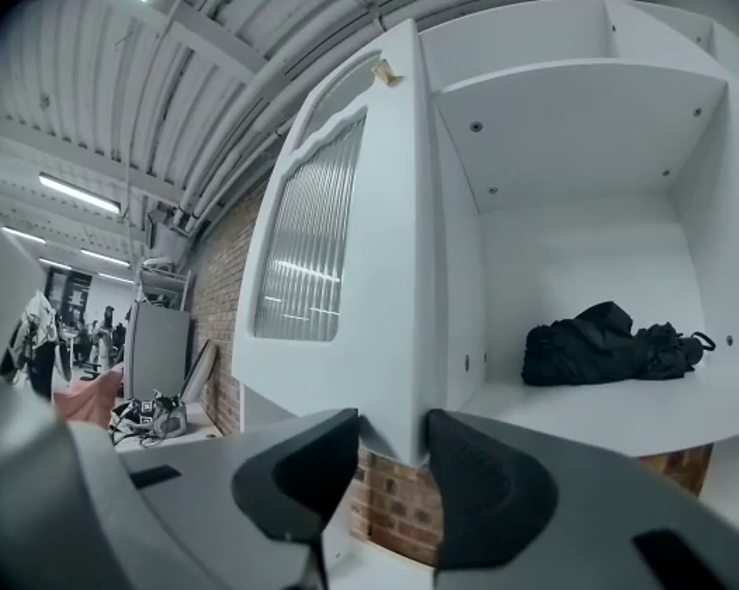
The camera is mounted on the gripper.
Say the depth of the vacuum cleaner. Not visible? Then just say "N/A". N/A
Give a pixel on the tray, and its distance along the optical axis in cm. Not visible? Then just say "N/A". N/A
